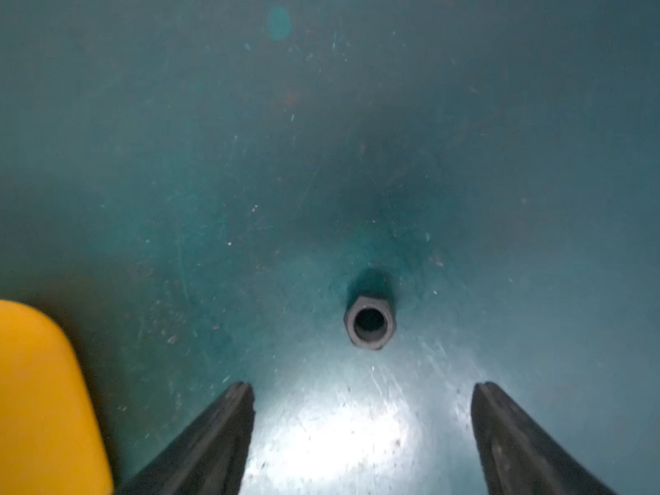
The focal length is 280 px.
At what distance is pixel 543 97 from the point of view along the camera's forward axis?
5.11 inches

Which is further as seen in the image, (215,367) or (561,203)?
(215,367)

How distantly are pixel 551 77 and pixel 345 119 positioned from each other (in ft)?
0.345

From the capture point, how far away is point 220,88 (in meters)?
0.152

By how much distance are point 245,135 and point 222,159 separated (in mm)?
17

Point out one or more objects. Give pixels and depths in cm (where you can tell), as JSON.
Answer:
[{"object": "single black nut", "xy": [370, 322], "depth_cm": 14.5}, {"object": "box", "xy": [17, 386]}]

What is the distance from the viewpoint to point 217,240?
0.157m

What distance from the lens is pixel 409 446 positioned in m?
0.149

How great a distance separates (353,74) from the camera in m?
0.142

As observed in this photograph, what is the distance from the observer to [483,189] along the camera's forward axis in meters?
0.136

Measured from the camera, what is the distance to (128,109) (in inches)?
6.30

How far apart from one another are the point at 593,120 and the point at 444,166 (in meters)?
0.076

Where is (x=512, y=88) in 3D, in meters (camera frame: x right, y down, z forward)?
(0.093, -0.075, 0.132)

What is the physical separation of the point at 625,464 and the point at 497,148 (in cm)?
16.8

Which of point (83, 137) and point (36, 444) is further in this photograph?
point (83, 137)

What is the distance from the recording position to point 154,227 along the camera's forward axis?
16.2cm

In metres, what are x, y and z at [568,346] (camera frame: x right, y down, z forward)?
(0.124, 0.048, 0.134)
